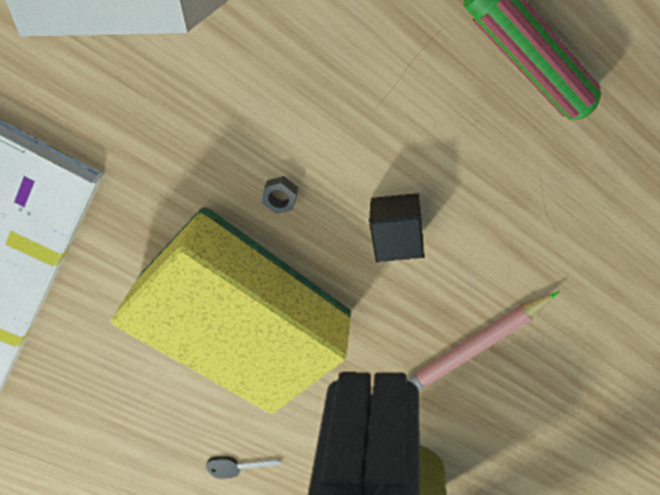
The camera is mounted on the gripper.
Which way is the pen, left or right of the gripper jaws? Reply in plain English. The answer is right.
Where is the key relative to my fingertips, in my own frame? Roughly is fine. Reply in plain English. 13 cm left, 26 cm down and 17 cm forward from the fingertips.
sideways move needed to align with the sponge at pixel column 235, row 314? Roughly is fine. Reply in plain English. Should be 8 cm left.
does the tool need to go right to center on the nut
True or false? false
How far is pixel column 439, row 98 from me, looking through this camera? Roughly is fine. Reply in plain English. Close to 26 cm.
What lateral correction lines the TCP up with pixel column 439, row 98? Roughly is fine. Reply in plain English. 2 cm right to line up with pixel column 439, row 98.
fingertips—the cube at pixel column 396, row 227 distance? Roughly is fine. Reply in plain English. 14 cm.
